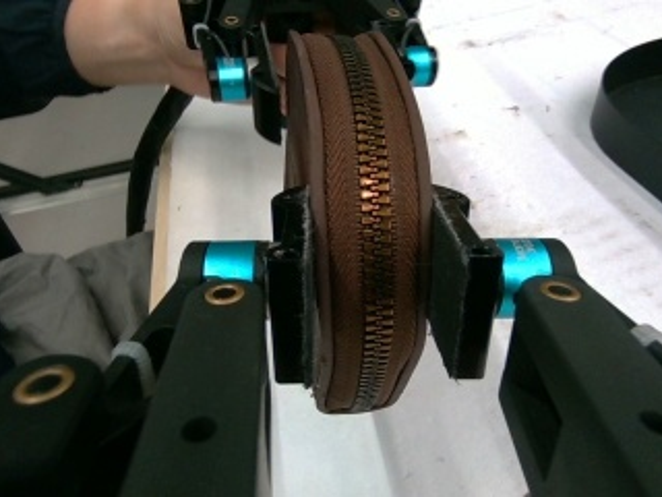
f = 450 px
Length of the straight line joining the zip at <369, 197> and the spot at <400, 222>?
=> 0.8 centimeters
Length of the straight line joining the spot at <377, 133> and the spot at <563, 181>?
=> 21.6 centimeters
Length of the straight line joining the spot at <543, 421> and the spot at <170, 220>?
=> 27.1 centimeters
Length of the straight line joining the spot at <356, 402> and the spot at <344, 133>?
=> 6.5 centimeters
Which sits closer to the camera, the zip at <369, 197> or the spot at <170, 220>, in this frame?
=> the zip at <369, 197>
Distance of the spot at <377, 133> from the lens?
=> 9.8 centimeters
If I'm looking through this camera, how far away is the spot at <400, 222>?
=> 9.5 centimeters
